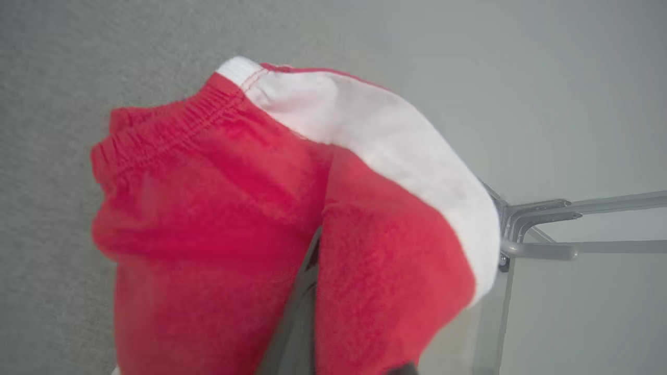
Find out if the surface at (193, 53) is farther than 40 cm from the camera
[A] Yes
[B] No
B
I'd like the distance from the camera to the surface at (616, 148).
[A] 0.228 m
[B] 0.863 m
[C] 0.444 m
C
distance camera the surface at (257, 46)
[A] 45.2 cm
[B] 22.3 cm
B
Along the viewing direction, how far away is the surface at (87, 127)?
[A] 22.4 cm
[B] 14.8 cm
B
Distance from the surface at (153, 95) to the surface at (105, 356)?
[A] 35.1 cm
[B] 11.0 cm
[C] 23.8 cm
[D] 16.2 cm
D
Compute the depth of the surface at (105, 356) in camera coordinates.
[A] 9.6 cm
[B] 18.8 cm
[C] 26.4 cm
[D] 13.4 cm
D
